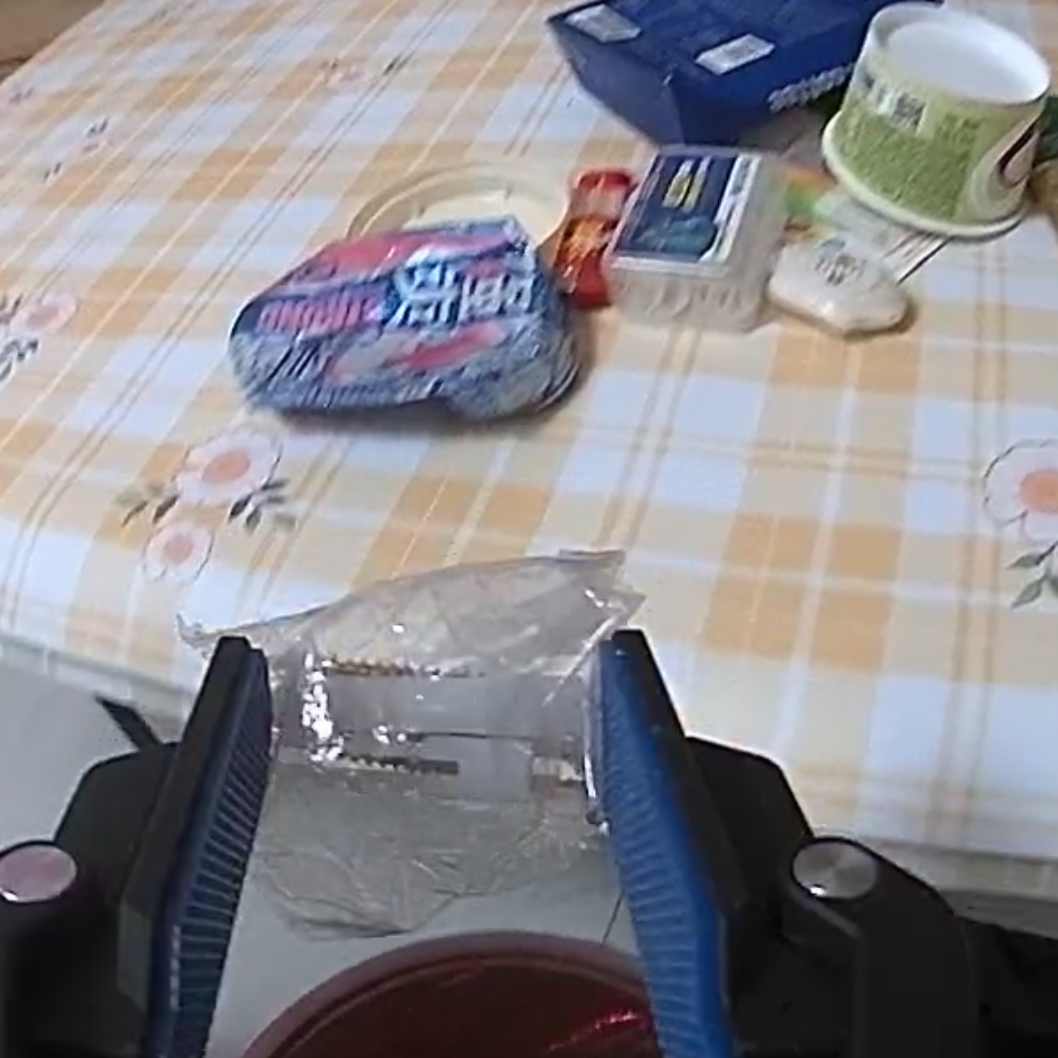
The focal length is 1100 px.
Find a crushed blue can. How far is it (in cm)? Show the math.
Position in the image: (452, 316)
Opposite edges: (230, 353), (568, 308)
Size in pixels = √((568 - 230)² + (353 - 308)²) = 341 px
Actual size ≈ 12.2 cm
Distance = focal length · actual size / size in pixels = 1100 · 12.2 / 341 = 39.4 cm
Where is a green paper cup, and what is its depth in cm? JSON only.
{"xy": [936, 132], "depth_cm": 34.5}
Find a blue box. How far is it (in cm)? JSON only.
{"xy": [729, 45], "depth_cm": 44.3}
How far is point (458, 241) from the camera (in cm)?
39.6
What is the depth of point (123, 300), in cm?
48.8
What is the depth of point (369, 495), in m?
0.353
